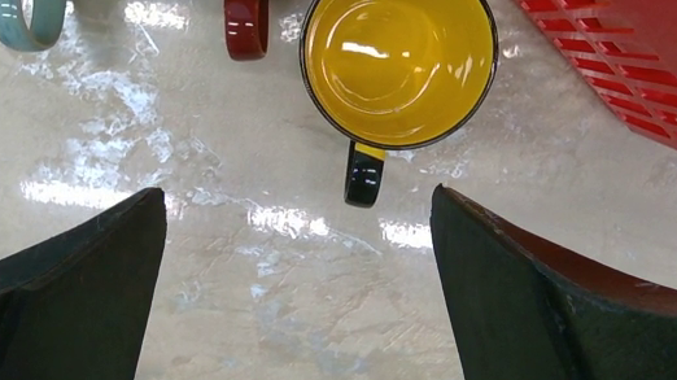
If something is placed just right of the red handle near 247,23 in the picture, is it on the side of the red handle near 247,23 that faces the upright yellow mug near 398,52?
Options: yes | no
yes
If you extend the line from the upright yellow mug near 398,52 through the red handle near 247,23 beyond the red handle near 247,23, does it keep heading left or right horizontally?
Options: left | right
left
